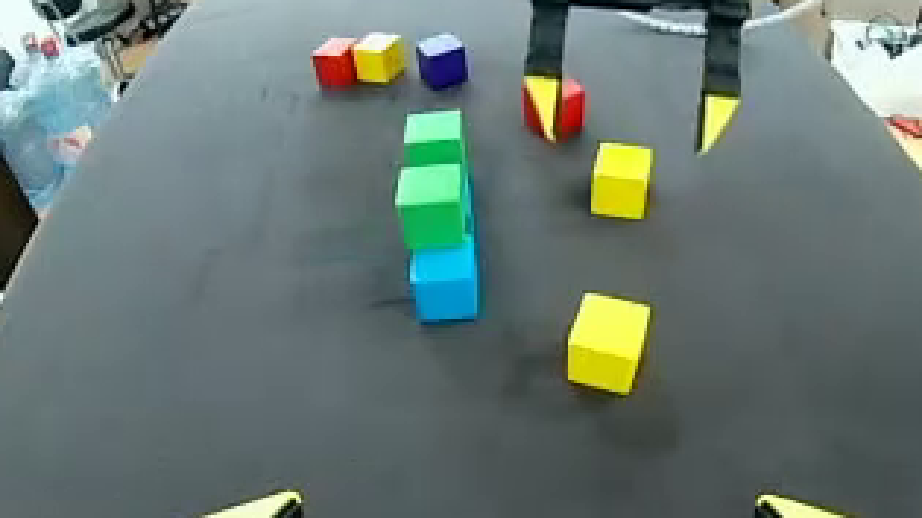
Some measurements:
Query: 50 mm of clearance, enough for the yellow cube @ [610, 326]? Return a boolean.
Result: True
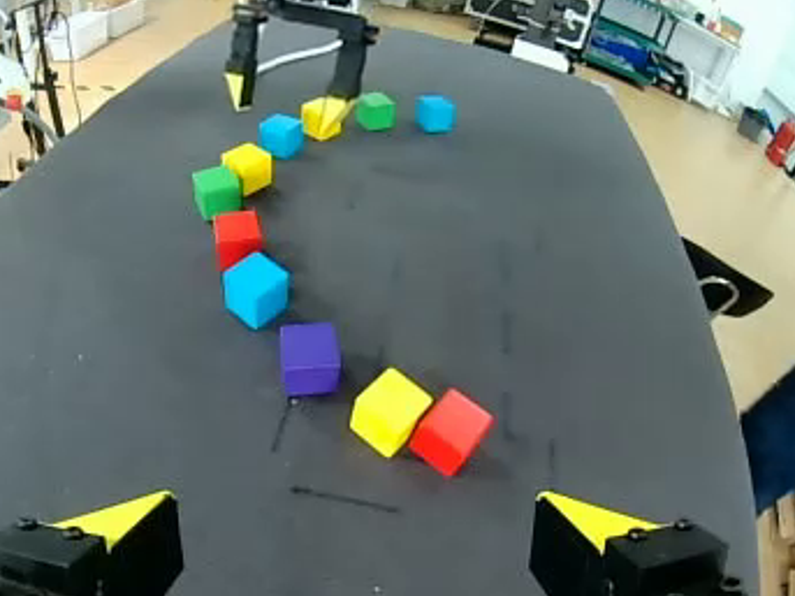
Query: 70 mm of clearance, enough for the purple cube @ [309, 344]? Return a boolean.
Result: True
